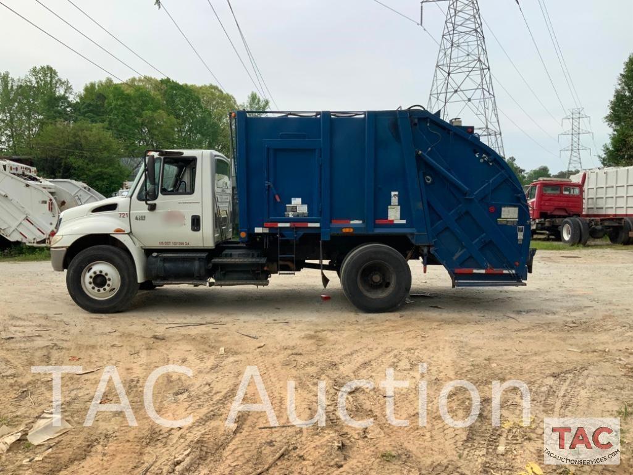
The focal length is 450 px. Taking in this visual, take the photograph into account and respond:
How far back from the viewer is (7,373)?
4488mm

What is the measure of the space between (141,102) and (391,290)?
4408cm

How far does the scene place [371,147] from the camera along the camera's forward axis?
7043 mm

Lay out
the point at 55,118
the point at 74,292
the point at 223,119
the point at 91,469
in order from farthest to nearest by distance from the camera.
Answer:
the point at 223,119 → the point at 55,118 → the point at 74,292 → the point at 91,469

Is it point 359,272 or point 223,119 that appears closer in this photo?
point 359,272

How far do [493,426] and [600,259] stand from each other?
13.7m

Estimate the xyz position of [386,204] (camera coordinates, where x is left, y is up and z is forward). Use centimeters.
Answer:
(-111, 52, 717)

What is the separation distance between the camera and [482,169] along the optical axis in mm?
7164

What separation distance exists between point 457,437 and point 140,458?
2243 mm

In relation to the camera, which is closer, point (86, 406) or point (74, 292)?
point (86, 406)

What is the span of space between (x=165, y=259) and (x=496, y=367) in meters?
5.01

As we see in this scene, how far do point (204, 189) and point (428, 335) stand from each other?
13.0 ft

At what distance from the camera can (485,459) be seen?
306 centimetres

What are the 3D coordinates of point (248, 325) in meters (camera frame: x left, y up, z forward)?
(0.97, -1.26, 6.43)

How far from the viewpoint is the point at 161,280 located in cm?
709

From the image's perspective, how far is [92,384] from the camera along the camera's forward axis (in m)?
4.25

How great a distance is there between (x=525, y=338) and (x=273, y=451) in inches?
156

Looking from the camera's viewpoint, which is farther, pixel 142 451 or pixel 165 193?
pixel 165 193

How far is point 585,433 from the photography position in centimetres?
339

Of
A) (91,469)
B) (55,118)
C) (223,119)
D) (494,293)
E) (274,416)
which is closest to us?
(91,469)

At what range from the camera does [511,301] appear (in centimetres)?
805

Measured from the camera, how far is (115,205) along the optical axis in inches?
280

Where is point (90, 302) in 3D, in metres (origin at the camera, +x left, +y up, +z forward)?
(3.52, -1.02, 6.99)
